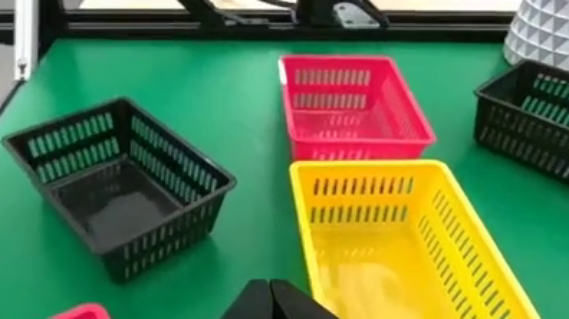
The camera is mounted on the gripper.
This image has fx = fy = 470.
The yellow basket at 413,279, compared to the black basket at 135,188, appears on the right side in the image.
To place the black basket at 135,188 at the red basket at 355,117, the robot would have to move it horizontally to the right in the image.
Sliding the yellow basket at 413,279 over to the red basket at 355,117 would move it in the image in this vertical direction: up.
